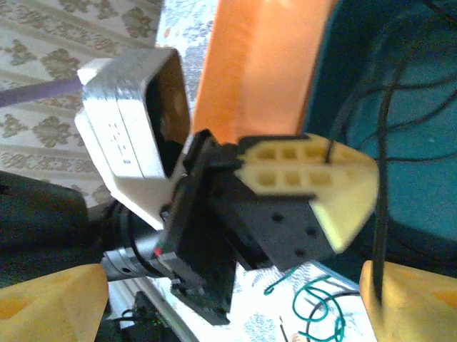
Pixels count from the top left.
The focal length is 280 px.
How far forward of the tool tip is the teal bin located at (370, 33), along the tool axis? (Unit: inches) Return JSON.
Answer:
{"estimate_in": 8.4}
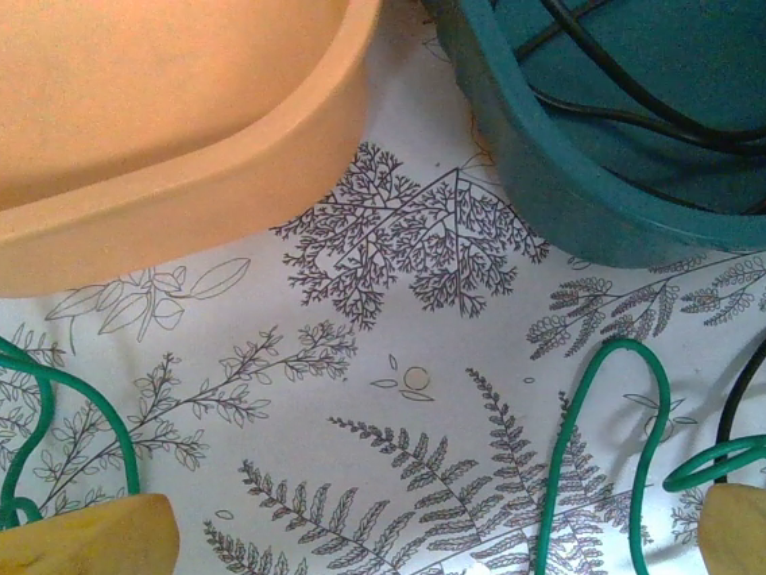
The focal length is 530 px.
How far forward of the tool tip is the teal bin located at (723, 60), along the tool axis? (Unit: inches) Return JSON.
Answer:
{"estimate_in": 4.8}
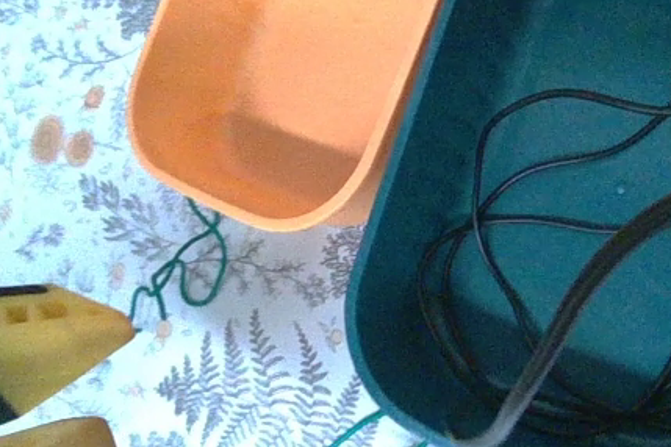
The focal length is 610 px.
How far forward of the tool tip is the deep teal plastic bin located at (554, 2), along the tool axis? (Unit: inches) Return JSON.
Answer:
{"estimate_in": 9.6}
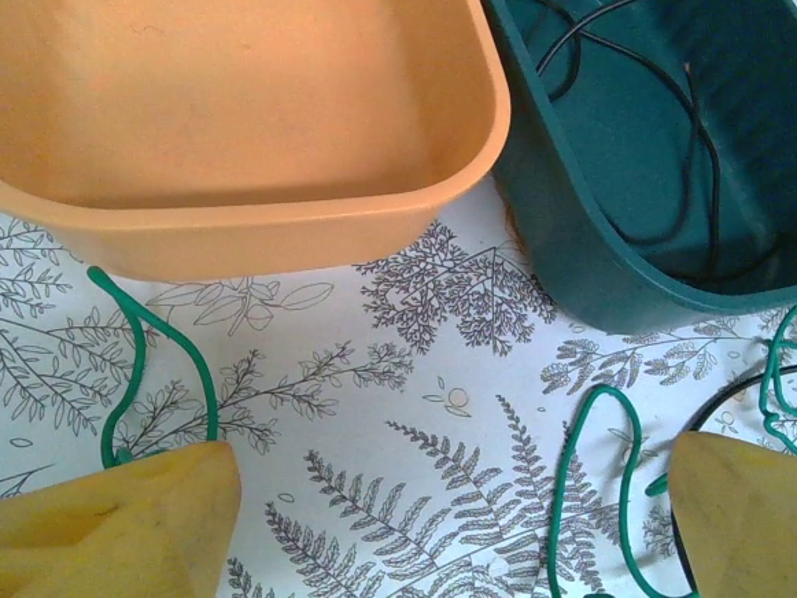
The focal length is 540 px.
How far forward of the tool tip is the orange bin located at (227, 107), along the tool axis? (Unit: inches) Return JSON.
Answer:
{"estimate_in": 6.2}
